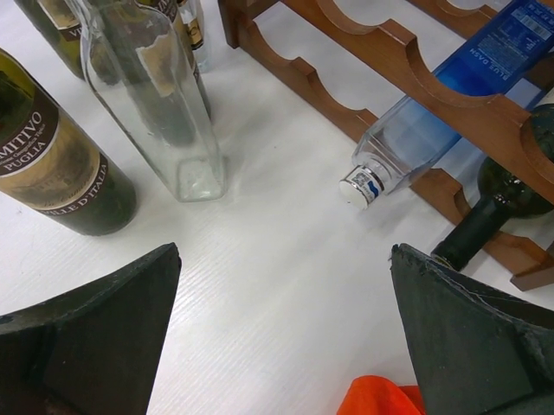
Q1. Which direction, right or left, must x grow across the image so that the wine bottle at (0,130) gets a smaller x than the blue bottle at (408,138)?
A1. right

Q2. To slide the wine bottle at (0,130) away from the blue bottle at (408,138), which way do I push it, right or left, from the camera's view?
A2. left

Q3. Starting a slow downward pan at the top of the picture, which would a viewer see before the other: the wine bottle at (0,130) or the labelled green bottle at (51,16)?
A3. the labelled green bottle

Q4. Would a student be correct in claiming the camera is closer to the wine bottle at (0,130) than to the labelled green bottle at (51,16)?
A4. yes

Q5. Right or left: which direction should I push the labelled green bottle at (51,16) to widen its gap from the photo's centre line?
A5. left

Q6. Which way does the labelled green bottle at (51,16) travel if it's shoved outward, away from the photo's middle, right or left?
A6. left

